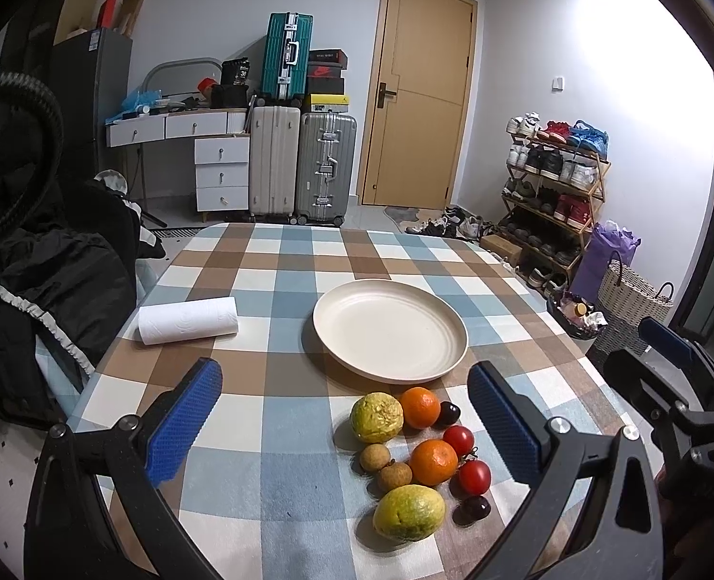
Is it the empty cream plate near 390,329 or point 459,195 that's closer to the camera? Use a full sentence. In the comparison between the empty cream plate near 390,329 and point 459,195, the closer to the camera is the empty cream plate near 390,329.
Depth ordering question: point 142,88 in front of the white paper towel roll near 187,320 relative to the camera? nope
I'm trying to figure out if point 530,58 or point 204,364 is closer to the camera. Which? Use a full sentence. Of point 530,58 and point 204,364, nearest the camera position is point 204,364.
